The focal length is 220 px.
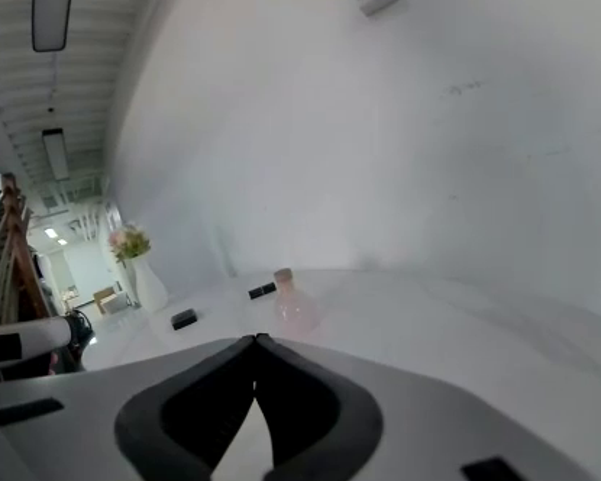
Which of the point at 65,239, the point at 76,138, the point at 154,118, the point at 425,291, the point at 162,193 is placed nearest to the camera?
the point at 425,291

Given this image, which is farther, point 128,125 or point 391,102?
point 128,125

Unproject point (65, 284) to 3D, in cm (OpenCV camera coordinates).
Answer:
(-426.1, 92.4, 263.1)

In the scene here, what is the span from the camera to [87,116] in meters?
1.380

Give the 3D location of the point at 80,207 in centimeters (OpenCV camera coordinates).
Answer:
(-370.6, -51.5, 256.1)

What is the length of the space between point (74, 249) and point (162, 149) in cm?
378.4

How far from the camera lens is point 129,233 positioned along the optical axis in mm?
527

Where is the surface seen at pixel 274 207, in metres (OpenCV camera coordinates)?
(-0.077, -0.098, 0.651)

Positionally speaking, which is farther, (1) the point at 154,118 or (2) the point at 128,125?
(2) the point at 128,125

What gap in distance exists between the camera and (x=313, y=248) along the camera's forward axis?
617 millimetres

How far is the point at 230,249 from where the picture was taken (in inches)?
33.82

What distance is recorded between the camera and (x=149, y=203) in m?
1.307

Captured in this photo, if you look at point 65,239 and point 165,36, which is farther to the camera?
point 65,239

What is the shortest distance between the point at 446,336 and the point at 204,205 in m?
0.906

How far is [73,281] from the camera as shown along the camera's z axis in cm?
274.0

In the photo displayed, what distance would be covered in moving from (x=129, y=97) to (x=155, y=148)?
0.609m

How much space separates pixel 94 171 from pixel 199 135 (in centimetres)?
284.5

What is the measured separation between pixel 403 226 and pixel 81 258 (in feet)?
15.628

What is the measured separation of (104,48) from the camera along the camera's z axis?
852 millimetres

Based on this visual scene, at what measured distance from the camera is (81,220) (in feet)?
8.815

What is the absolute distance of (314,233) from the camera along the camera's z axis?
0.597 meters

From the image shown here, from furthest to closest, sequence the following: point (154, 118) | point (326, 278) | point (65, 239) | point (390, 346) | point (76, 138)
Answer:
point (65, 239) > point (76, 138) > point (154, 118) > point (326, 278) > point (390, 346)

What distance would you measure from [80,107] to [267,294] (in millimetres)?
2506
